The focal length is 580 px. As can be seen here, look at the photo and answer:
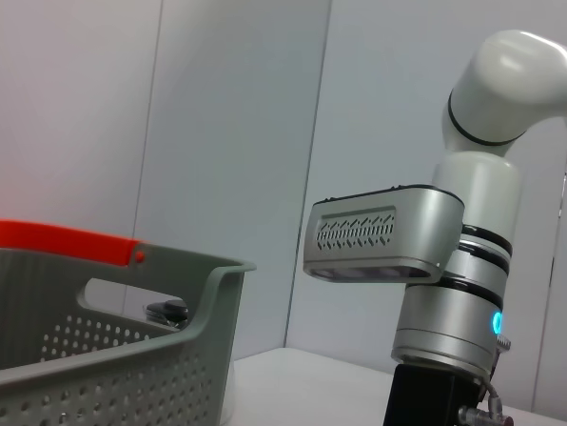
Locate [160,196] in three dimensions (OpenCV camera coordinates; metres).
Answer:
(-0.143, -0.019, 0.672)

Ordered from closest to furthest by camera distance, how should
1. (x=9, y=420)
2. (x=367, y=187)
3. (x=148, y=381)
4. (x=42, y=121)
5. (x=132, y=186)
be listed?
(x=9, y=420) < (x=148, y=381) < (x=42, y=121) < (x=132, y=186) < (x=367, y=187)

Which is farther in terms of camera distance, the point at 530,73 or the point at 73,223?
the point at 73,223

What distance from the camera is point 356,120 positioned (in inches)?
37.44

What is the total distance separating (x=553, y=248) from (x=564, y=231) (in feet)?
0.093

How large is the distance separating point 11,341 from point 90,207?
0.154m

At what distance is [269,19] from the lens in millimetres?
829

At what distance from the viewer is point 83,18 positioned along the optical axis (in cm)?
55.6

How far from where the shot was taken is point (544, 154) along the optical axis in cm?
84.1

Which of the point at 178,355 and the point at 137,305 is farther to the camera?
the point at 137,305

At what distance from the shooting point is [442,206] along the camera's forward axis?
348 mm

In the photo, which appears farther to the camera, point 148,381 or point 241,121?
point 241,121

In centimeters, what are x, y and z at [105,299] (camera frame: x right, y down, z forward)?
(-19.3, 9.4, 63.1)

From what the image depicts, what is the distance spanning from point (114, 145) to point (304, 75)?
1.372ft

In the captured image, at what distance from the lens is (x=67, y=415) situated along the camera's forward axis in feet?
0.848

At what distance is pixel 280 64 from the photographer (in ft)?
2.842

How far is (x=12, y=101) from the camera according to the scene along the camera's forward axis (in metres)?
0.502

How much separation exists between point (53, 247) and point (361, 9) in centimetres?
67.4

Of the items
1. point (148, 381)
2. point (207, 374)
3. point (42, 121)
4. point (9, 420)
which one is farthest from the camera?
point (42, 121)

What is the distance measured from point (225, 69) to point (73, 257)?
0.363m

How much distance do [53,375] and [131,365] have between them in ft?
0.181

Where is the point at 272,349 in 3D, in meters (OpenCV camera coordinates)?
(-0.018, 0.224, 0.951)

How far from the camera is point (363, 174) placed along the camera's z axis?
941 mm
